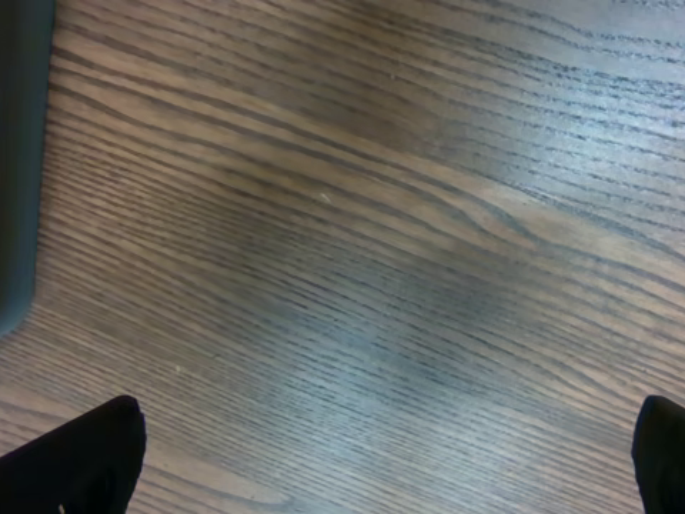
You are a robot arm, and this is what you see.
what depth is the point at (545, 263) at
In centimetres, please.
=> 15.6
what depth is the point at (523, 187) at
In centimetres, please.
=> 15.2
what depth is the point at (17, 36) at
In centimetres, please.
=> 16.2
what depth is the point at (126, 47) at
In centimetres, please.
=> 17.1
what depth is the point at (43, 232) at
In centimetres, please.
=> 20.0
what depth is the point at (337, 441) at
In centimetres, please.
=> 19.6
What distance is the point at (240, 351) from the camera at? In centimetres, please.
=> 19.5
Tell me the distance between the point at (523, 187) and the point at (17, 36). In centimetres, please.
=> 17.6
